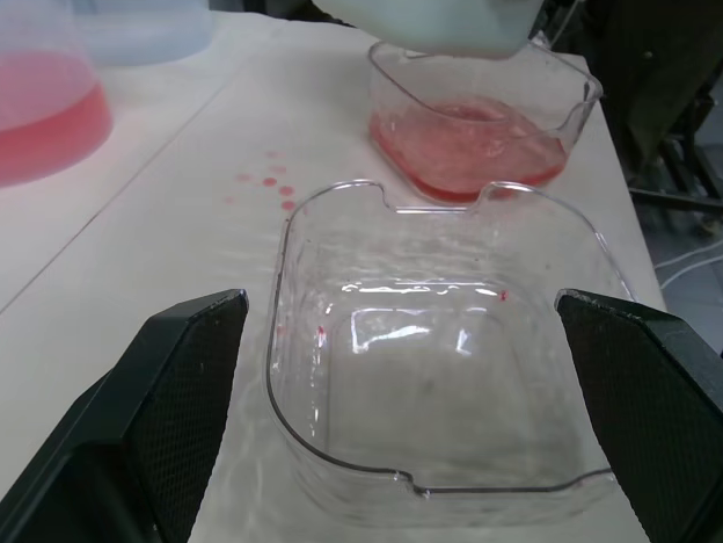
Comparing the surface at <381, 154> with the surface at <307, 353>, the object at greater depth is the surface at <381, 154>.
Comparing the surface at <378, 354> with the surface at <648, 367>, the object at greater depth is the surface at <378, 354>.
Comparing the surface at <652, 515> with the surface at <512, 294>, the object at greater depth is the surface at <512, 294>.
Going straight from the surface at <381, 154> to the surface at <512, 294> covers 18 cm.
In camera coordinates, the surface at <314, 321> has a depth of 26 cm.
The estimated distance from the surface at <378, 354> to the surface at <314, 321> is 4 cm.
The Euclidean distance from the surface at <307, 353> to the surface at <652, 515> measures 19 cm.
